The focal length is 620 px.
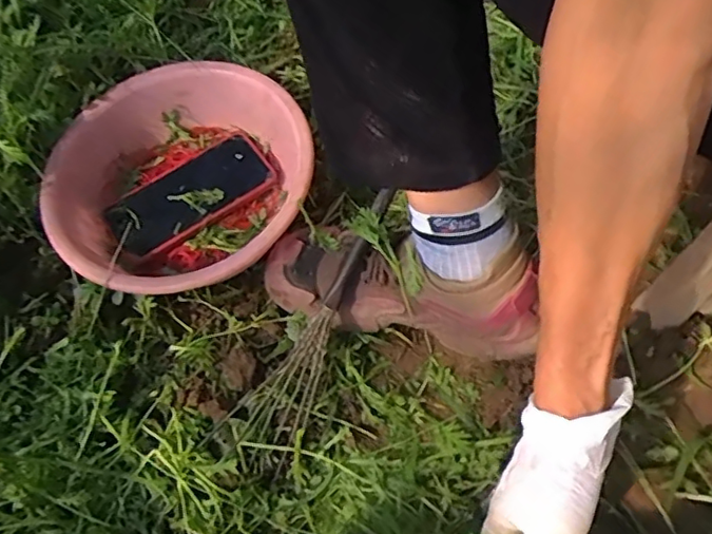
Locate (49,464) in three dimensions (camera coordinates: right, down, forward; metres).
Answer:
(-0.244, 0.157, 0.494)

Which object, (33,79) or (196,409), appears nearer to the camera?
(196,409)

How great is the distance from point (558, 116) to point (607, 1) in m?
0.06

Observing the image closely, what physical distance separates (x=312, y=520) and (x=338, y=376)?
0.385 feet

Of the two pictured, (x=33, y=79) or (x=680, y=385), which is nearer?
(x=680, y=385)

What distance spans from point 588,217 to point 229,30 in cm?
56.0

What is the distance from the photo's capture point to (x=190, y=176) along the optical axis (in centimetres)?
64.6

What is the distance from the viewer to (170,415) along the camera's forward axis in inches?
20.91

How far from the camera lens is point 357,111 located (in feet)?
1.37

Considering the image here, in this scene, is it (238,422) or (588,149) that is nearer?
(588,149)

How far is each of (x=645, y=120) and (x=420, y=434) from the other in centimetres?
31.4

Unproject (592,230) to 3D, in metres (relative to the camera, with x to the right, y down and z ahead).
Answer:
(0.121, -0.019, 0.316)

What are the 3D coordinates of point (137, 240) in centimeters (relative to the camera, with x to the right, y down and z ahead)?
(-21.5, -2.7, 61.2)

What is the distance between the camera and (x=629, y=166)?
0.978ft

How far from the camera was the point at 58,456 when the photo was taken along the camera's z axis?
1.640ft

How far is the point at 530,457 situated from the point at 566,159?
18.0 cm

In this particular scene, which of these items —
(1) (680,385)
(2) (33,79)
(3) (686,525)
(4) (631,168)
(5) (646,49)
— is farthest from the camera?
(2) (33,79)

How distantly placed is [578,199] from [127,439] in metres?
0.40

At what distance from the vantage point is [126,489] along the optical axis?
19.90 inches

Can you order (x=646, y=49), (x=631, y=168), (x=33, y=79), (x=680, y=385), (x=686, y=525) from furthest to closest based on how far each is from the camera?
(x=33, y=79), (x=680, y=385), (x=686, y=525), (x=631, y=168), (x=646, y=49)

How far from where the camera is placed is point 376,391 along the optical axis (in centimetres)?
53.4

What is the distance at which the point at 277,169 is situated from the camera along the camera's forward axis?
65.6cm

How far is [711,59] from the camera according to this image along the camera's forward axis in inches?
10.94
